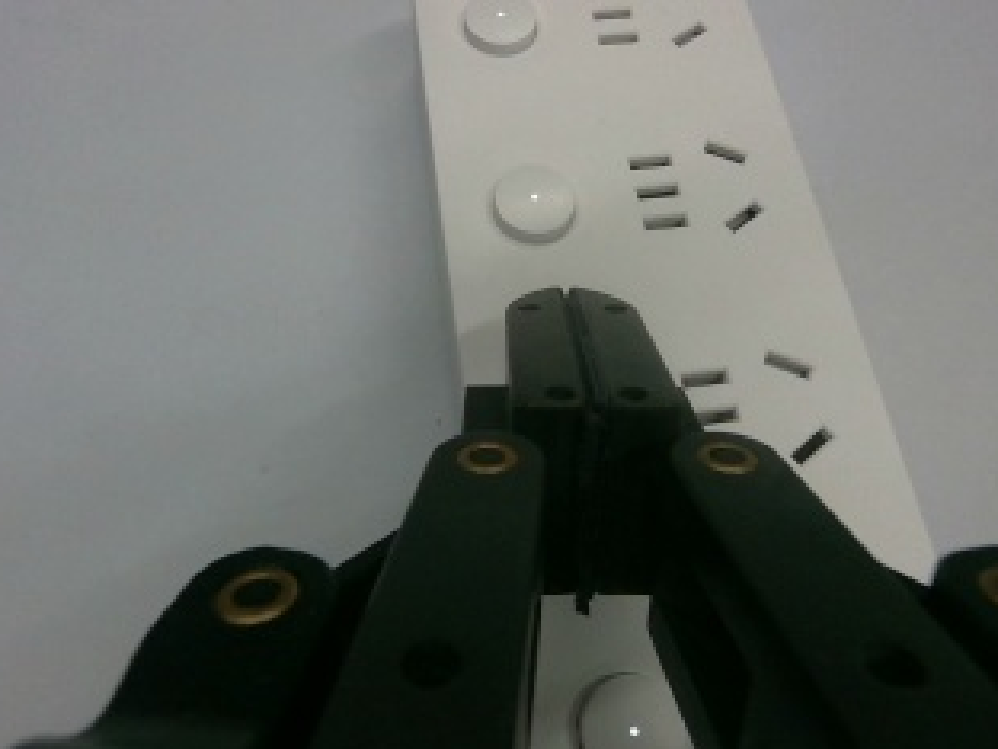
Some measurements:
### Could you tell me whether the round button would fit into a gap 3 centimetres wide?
yes

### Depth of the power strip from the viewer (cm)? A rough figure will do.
approx. 12 centimetres

